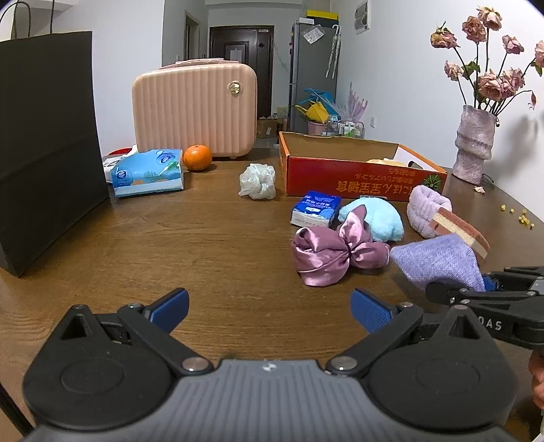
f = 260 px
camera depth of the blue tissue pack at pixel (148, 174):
0.402 metres.
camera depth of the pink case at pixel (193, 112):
0.525 metres.
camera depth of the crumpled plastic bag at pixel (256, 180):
0.397 metres.
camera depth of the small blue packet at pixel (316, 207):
0.346 metres.
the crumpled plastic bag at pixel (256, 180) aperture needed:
0.057 metres.
